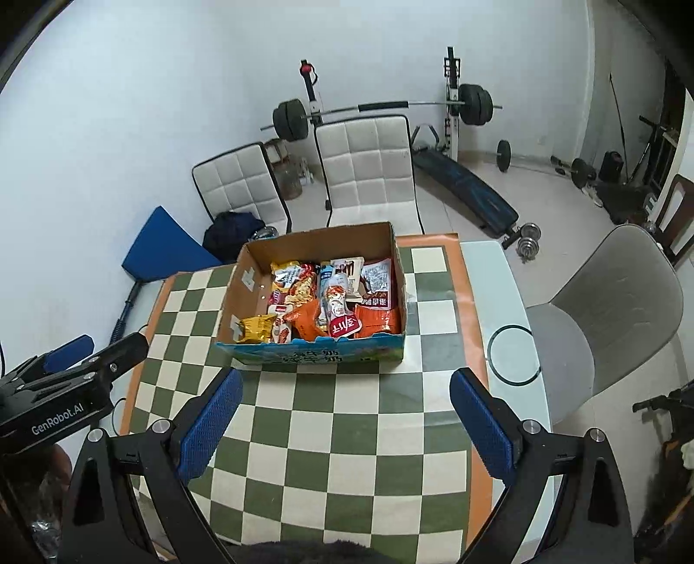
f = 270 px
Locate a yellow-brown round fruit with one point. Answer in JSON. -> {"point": null}
box visible? Answer in JSON. -> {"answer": true}
I'd like the distance from the camera to the spot at pixel (474, 163). In metres, please. A rough figure will do. Answer in JSON. -> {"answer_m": 2.0}
